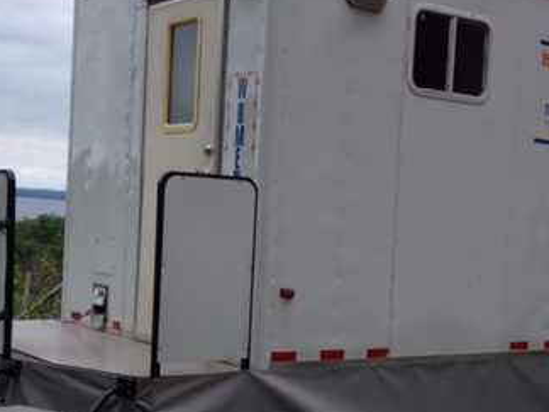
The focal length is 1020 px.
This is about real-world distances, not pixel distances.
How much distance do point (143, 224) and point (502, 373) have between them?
7.08ft

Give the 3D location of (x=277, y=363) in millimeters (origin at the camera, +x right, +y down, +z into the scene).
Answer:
(12, 745, 4818)

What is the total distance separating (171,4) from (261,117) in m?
1.15

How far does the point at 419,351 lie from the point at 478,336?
0.42 meters

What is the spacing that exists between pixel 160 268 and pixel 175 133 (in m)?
1.31

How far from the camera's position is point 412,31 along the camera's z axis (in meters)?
5.25

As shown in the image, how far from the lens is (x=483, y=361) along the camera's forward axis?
5.56 meters

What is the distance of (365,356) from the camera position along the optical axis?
16.8 ft

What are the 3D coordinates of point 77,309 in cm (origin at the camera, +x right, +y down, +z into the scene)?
(-117, 62, 617)

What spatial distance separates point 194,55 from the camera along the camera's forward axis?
5.41 m

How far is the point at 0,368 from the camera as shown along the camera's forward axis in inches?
198

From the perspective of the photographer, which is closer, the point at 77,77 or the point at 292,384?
the point at 292,384

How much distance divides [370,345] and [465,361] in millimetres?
668

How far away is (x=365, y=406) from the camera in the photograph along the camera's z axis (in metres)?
5.12

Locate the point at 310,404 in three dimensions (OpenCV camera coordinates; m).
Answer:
(0.18, 0.96, 4.90)

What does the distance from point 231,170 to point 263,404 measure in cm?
113

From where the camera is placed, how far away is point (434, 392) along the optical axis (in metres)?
5.38

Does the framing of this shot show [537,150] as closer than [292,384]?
No

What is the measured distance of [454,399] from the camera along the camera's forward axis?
17.9ft

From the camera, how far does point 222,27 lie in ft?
16.8
